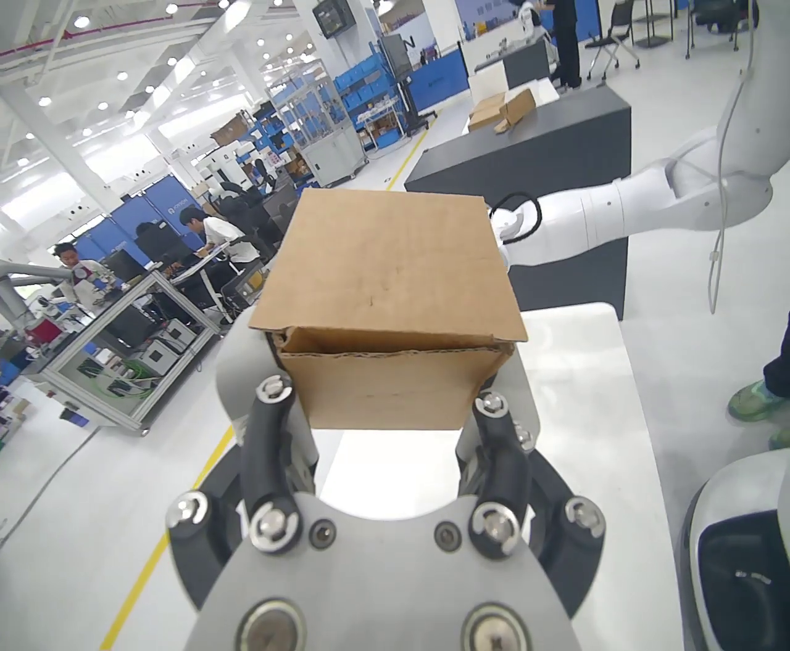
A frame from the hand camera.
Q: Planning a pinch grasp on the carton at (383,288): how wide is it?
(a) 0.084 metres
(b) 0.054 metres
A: (a)
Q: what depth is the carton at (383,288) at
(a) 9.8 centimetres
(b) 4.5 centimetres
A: (a)
